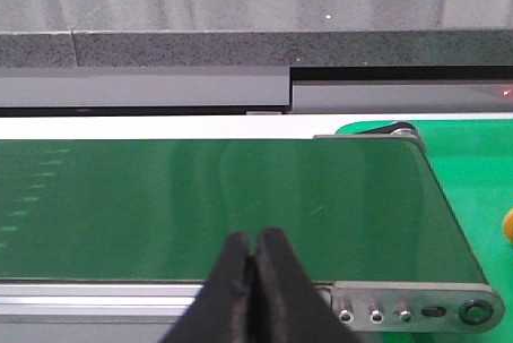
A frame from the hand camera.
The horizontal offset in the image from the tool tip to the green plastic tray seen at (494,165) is 8 inches to the right.
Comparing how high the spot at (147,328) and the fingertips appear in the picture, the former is lower.
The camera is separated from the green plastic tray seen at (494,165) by 19 inches.
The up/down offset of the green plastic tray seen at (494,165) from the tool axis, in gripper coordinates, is 5 inches down.
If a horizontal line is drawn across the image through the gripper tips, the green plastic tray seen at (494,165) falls above it.
